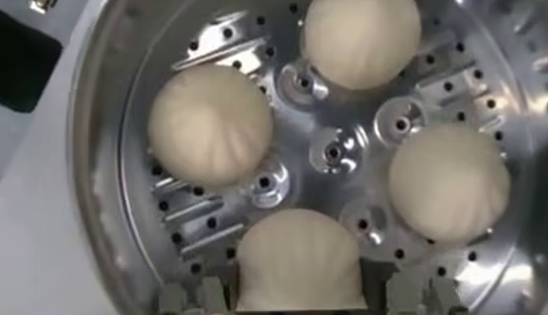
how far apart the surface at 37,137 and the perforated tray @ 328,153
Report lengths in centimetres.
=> 30.3 centimetres.
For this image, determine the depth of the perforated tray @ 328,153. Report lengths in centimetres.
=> 29.9 centimetres.
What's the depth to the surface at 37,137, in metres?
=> 0.442 metres.
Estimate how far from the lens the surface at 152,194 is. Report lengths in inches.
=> 11.5 inches.
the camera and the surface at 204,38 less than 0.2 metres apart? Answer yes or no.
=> No.
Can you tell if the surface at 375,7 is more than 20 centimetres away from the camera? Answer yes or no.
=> Yes.
